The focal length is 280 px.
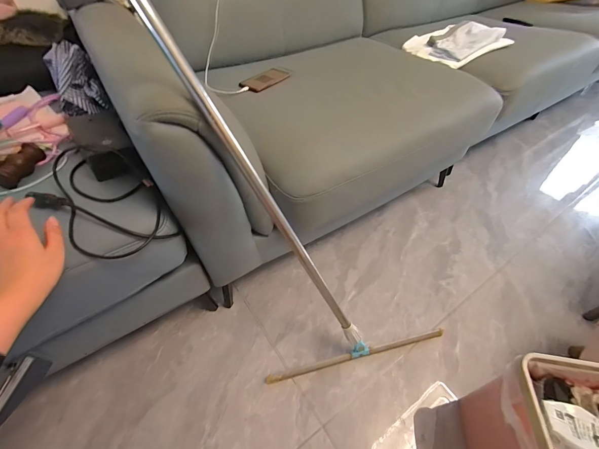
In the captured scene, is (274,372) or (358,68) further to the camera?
(358,68)

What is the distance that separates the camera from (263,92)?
820 millimetres

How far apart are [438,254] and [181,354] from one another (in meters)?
0.83

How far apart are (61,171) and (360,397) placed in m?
0.80

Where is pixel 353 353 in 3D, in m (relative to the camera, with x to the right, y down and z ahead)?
(0.139, 0.328, 0.725)

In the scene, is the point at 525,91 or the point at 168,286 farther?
the point at 525,91

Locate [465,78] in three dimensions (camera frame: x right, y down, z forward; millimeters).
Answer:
(437, -384, 748)

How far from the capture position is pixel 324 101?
0.82 meters

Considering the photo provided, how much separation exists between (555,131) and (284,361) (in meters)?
1.96

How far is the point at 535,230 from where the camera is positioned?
1.04 meters

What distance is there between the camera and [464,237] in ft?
3.34

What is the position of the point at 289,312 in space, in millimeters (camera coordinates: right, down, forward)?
(-28, 253, 821)

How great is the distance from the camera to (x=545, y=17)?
1.44 metres

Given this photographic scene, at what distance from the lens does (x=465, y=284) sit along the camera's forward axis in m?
0.89

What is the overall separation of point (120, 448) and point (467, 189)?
4.495 feet

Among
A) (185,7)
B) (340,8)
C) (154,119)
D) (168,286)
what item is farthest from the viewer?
(340,8)

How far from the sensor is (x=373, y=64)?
2.915 feet

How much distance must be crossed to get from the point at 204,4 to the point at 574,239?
1.49m

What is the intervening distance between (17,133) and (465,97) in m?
1.03

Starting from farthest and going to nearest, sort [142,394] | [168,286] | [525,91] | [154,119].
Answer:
[525,91], [142,394], [168,286], [154,119]

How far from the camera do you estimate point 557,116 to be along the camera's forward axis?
5.247 feet

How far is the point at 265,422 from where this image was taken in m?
0.65

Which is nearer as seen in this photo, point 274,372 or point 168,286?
point 168,286
